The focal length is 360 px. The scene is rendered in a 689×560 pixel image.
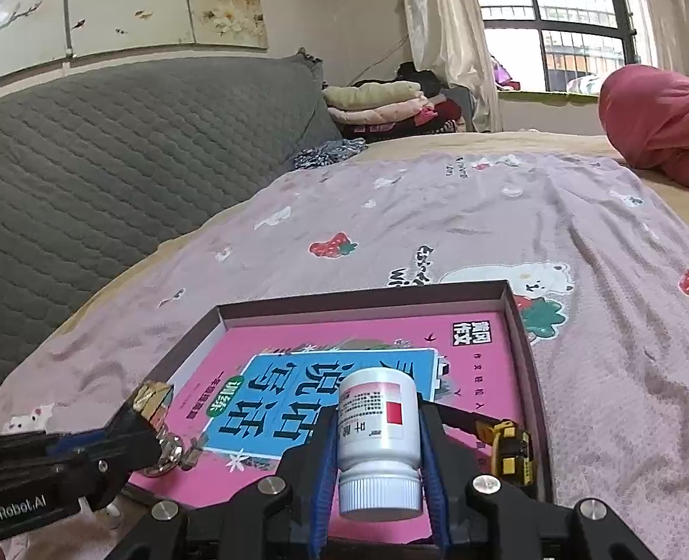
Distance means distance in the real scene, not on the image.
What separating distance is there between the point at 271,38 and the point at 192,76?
994 mm

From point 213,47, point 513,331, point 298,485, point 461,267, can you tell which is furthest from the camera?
point 213,47

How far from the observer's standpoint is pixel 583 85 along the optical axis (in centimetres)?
239.1

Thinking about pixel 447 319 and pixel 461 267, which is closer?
pixel 447 319

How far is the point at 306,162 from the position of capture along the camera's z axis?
4.537ft

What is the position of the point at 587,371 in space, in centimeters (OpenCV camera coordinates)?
(17.5, 6.2, 20.8)

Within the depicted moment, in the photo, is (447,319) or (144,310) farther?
(144,310)

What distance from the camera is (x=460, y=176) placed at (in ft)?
2.344

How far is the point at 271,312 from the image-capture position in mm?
363

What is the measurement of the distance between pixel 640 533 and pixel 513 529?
0.461 feet

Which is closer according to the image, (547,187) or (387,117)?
(547,187)

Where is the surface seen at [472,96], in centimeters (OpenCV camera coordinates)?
(88.3, -137.1, 224.3)

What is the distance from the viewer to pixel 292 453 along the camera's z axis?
89mm

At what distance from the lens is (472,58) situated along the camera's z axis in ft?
7.016

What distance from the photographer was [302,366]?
0.290 meters

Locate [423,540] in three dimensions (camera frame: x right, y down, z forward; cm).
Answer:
(3.5, 12.2, 13.2)

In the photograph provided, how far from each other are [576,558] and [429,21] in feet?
9.431

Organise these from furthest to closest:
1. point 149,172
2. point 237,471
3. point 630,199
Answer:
1. point 149,172
2. point 630,199
3. point 237,471

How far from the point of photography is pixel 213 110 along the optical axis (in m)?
1.048

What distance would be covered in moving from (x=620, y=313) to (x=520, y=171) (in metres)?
0.516

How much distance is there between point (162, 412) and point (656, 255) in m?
0.503

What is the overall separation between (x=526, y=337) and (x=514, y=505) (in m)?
0.169

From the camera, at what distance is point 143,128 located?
0.797m
